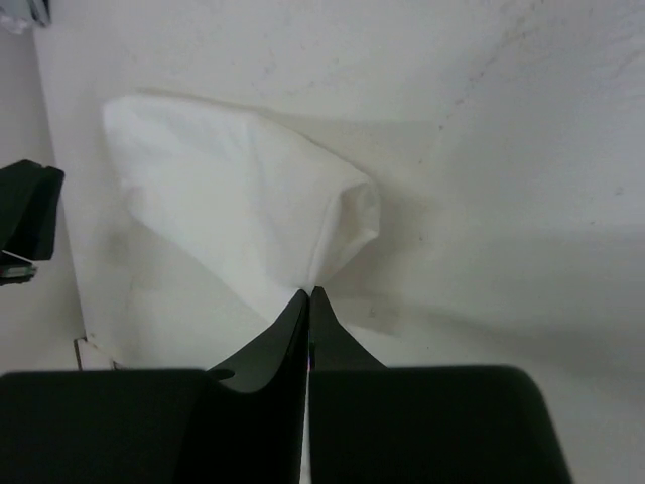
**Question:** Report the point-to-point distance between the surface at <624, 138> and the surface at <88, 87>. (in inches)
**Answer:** Around 21.5 inches

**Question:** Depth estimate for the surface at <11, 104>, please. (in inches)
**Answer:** Around 26.1 inches

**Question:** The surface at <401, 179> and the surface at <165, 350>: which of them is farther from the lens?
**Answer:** The surface at <165, 350>

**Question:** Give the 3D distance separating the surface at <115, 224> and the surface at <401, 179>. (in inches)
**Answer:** Around 16.2 inches

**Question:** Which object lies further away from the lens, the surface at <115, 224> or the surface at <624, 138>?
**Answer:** The surface at <115, 224>

